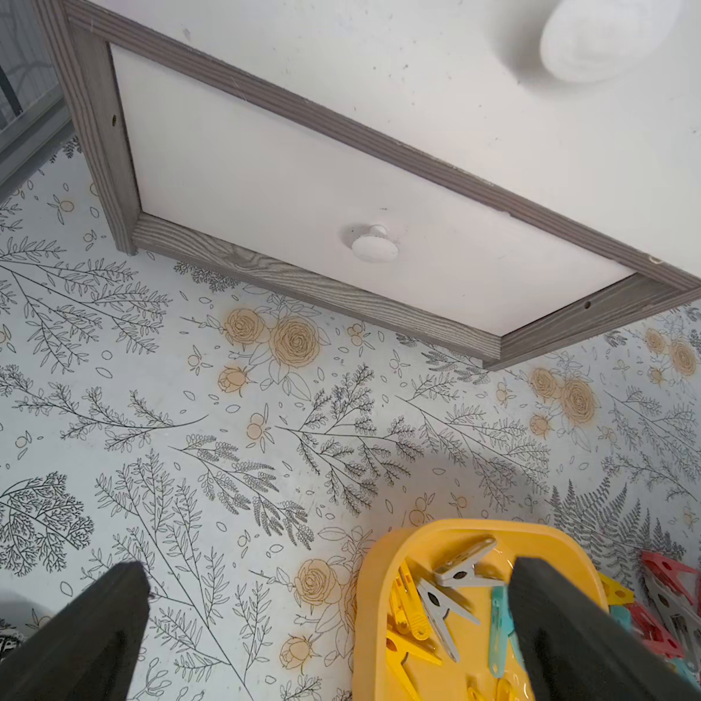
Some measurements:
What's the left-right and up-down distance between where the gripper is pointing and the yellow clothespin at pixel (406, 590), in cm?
5.6 centimeters right and 16.3 centimeters down.
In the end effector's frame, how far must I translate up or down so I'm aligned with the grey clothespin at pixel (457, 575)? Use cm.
17.6 centimeters down.
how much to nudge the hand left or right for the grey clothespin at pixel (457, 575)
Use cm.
9.7 centimeters right.
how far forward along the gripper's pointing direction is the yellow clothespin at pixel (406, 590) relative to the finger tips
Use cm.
10.6 centimeters.
